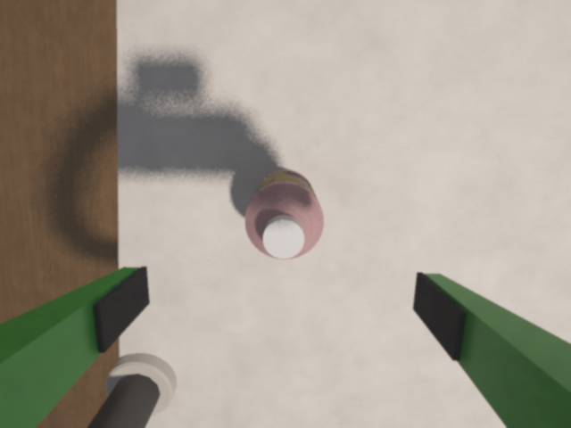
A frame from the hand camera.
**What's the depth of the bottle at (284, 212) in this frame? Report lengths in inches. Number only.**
9.3

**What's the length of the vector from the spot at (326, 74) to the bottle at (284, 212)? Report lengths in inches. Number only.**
6.9

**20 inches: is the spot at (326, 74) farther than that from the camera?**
No.

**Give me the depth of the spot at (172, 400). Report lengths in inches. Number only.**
17.1

